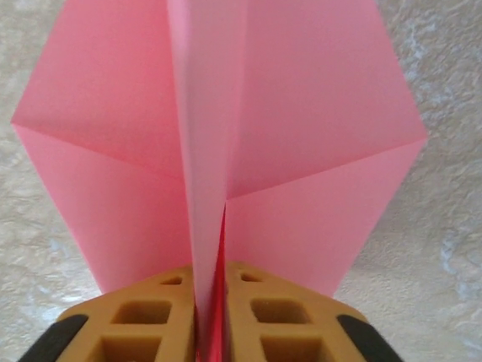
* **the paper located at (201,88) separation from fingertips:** 5.2cm
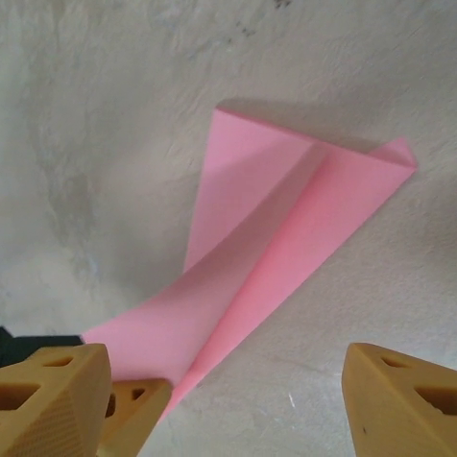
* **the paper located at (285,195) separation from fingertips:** 7.2cm
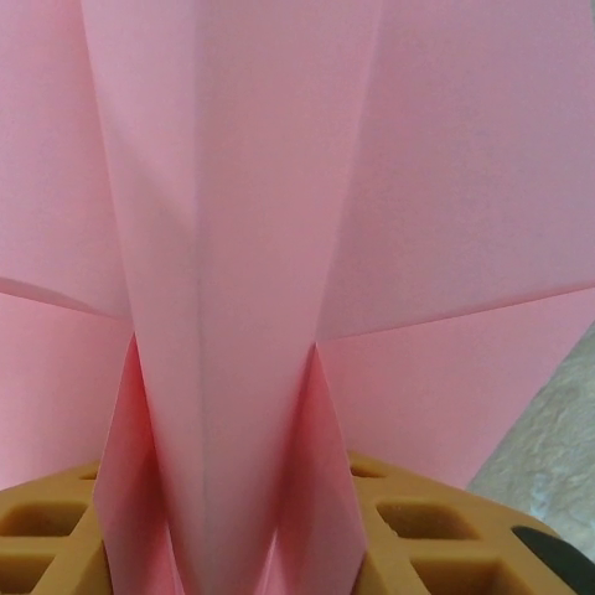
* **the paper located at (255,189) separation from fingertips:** 5.4cm
